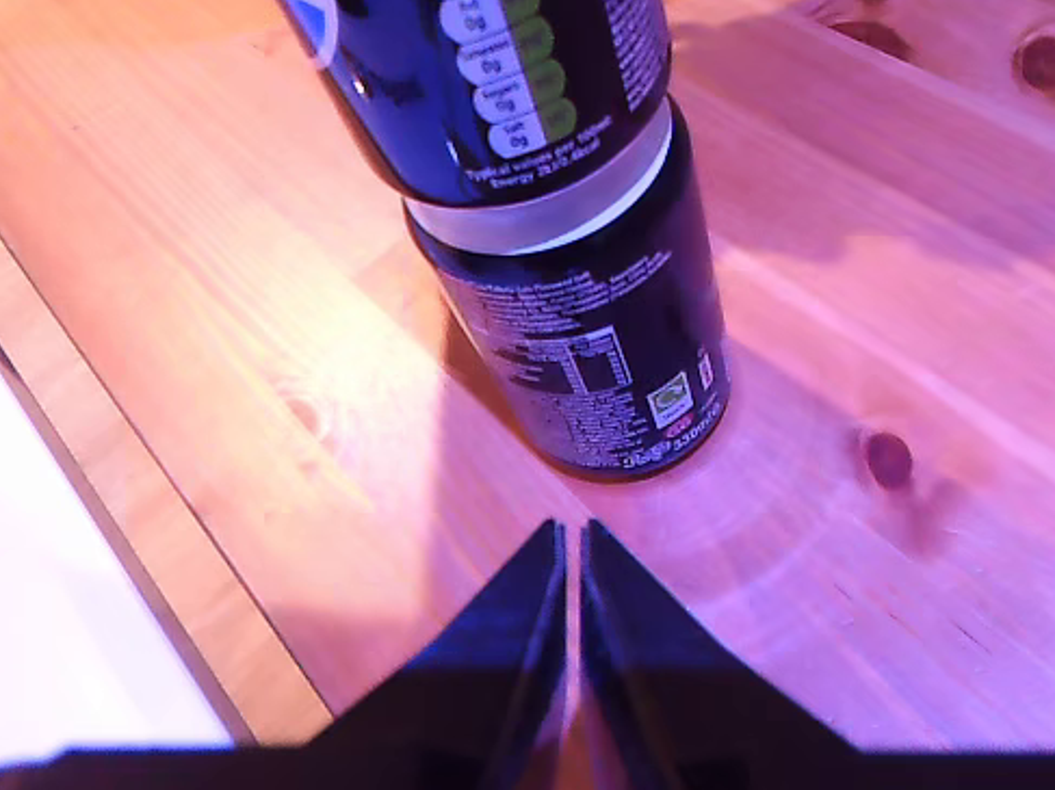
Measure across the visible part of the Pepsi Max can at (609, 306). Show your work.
Physical size ≈ 5.7 cm
Endpoints: (481, 355), (712, 267)
Apparent size = sqrt((712 - 481)^2 + (355 - 267)^2) = 247 px
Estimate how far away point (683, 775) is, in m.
0.072
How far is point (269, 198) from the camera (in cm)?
38.2
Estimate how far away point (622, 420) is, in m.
0.242
